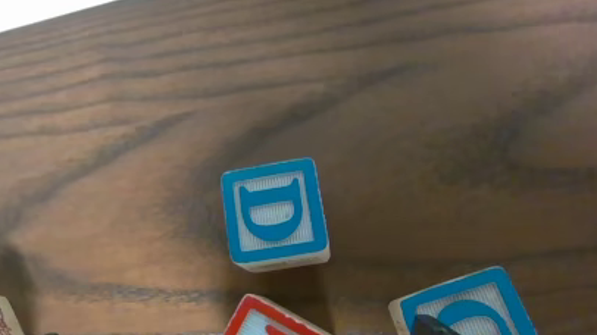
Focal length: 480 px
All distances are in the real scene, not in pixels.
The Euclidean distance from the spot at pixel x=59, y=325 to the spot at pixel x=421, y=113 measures 160 mm.
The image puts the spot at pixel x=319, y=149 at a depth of 186 mm.
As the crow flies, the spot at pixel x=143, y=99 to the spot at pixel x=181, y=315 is 92 mm.
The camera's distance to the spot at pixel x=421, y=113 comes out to 187 mm.
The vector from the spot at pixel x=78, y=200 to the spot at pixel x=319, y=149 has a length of 101 mm.
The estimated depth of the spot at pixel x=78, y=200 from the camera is 187 mm.
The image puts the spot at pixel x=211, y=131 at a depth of 192 mm.
